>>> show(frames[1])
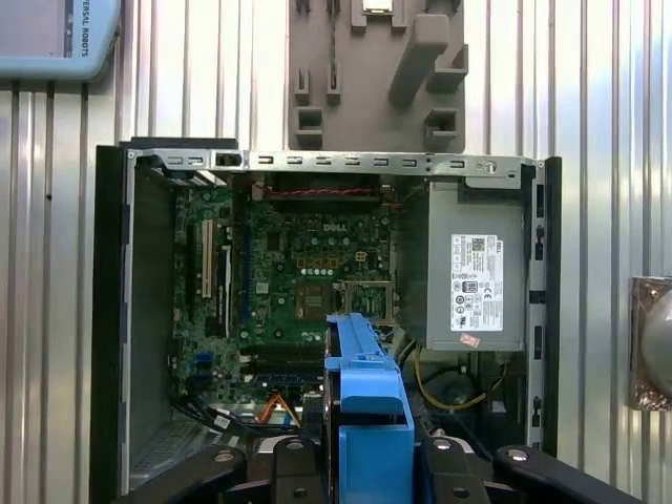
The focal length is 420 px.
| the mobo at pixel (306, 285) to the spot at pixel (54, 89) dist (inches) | 14.9 |
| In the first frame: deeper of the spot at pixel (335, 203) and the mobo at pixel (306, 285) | mobo at pixel (306, 285) |
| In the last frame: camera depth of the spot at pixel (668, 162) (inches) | 19.8 |
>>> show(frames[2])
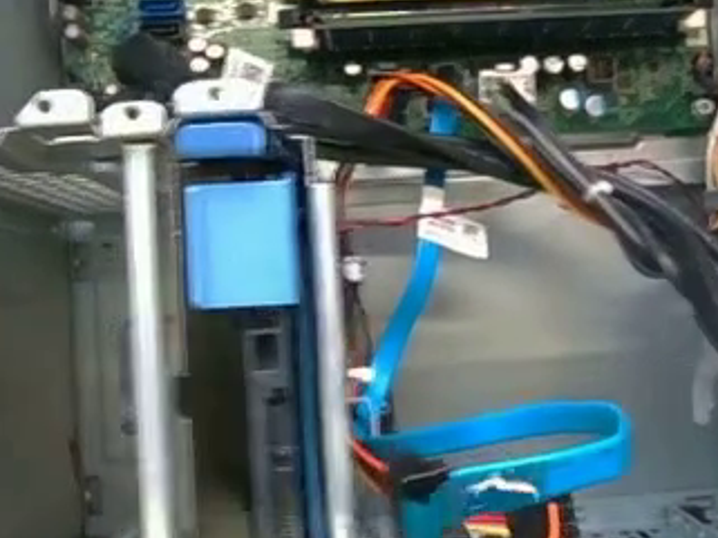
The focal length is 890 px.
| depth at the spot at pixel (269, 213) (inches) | 7.4 |
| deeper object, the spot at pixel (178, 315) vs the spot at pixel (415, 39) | spot at pixel (415, 39) |
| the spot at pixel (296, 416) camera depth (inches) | 7.6 |
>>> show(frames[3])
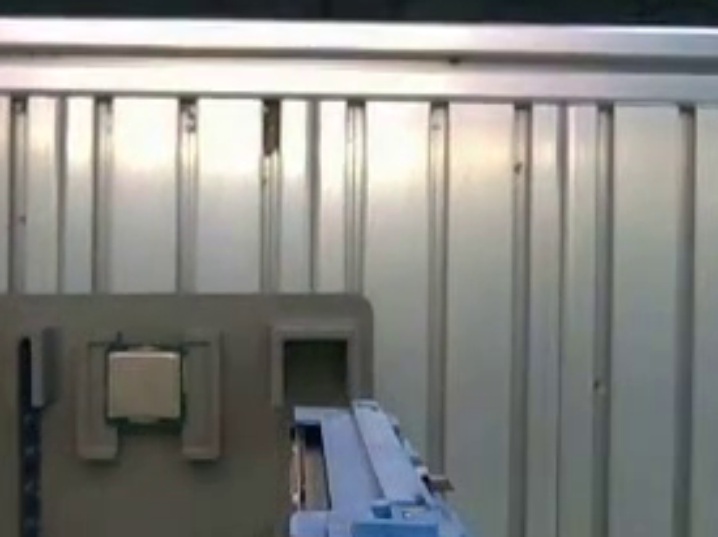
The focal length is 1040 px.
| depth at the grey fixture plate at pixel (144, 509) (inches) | 18.8 |
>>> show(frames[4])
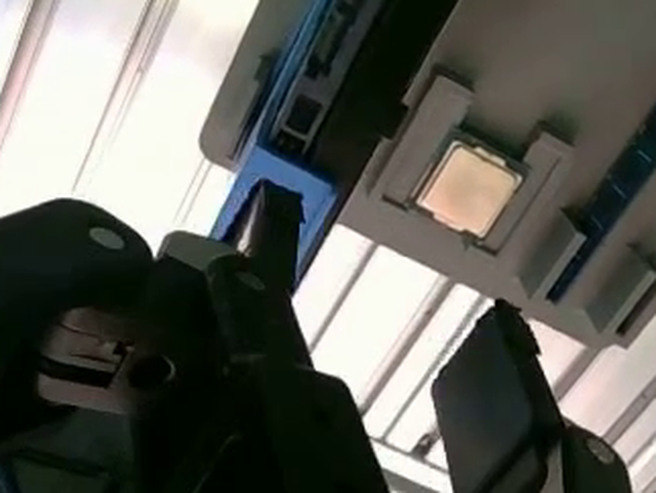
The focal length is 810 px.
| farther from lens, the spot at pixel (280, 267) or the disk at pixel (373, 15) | disk at pixel (373, 15) |
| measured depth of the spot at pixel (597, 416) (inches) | 15.5 |
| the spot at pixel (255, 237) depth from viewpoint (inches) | 5.4 |
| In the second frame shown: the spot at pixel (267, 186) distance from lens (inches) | 7.4 |
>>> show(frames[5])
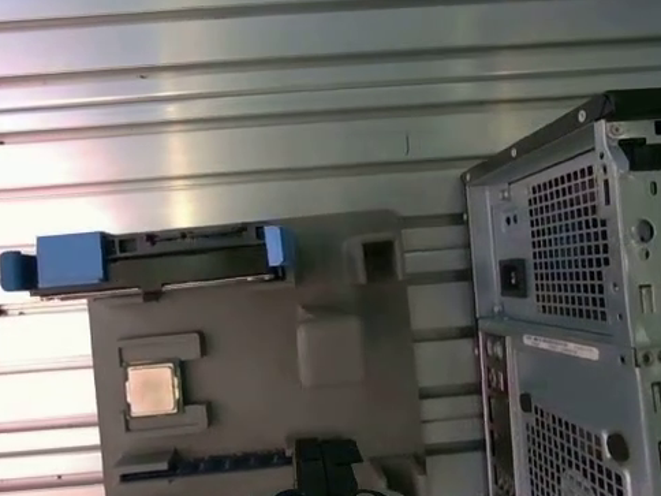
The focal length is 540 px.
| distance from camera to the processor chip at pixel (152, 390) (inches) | 13.4 |
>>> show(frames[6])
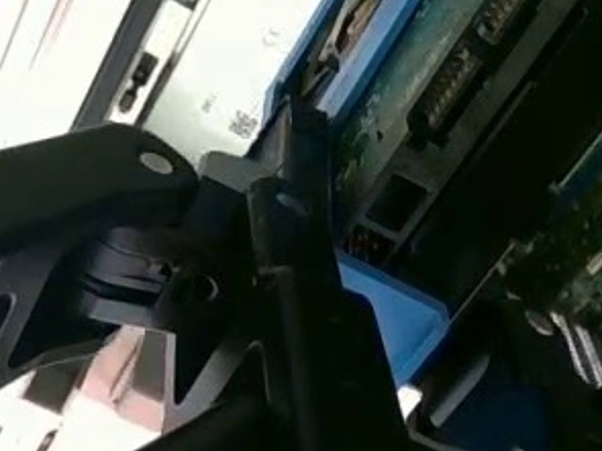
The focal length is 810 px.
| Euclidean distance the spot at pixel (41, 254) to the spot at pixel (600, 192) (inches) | 16.7 |
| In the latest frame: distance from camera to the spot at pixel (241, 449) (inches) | 3.2 |
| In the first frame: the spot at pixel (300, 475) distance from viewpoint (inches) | 3.9 |
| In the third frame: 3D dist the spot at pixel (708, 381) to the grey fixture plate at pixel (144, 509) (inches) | 10.8 |
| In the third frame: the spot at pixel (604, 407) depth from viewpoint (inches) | 19.9 |
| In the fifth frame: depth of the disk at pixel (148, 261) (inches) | 8.5 |
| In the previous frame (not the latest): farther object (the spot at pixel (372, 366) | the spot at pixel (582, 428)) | spot at pixel (372, 366) |
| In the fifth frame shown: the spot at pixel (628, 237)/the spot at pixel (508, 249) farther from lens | spot at pixel (508, 249) |
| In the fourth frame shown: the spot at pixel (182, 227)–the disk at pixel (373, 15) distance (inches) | 8.0 |
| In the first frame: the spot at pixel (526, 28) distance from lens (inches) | 19.7 |
